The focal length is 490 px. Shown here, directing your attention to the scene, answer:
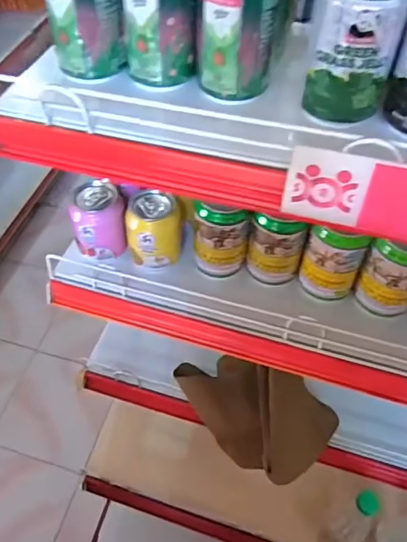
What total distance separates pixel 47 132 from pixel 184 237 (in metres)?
0.245

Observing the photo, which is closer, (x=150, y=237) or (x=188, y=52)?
(x=188, y=52)

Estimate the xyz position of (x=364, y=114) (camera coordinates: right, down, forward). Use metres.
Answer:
(0.130, -0.127, 0.395)

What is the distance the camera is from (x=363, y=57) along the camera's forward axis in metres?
0.352

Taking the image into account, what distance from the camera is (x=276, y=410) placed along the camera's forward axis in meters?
0.705

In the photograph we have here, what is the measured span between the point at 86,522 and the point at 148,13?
1.180 meters

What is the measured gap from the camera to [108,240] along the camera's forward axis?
0.593 meters

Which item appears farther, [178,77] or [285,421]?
[285,421]

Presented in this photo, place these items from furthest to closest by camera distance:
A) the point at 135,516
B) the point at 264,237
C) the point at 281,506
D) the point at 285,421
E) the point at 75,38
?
the point at 135,516 > the point at 281,506 > the point at 285,421 > the point at 264,237 > the point at 75,38

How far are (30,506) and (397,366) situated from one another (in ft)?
3.355

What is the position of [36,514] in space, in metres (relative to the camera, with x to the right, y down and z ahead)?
(-0.406, 0.590, 1.214)

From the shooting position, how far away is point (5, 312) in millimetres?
1555

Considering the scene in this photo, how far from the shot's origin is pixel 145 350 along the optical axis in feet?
2.686

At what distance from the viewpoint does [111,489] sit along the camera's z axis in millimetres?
914

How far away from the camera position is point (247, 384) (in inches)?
28.50

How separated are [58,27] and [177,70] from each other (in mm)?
106

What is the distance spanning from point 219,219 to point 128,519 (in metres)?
0.910

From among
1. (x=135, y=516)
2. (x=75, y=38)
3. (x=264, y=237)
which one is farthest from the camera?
(x=135, y=516)

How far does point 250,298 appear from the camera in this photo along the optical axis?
621 millimetres

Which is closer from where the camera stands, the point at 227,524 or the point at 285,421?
the point at 285,421

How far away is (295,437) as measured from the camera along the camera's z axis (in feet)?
2.255

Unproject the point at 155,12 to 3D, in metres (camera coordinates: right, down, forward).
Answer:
(-0.038, -0.204, 0.376)

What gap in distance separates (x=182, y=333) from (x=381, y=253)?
25.3cm
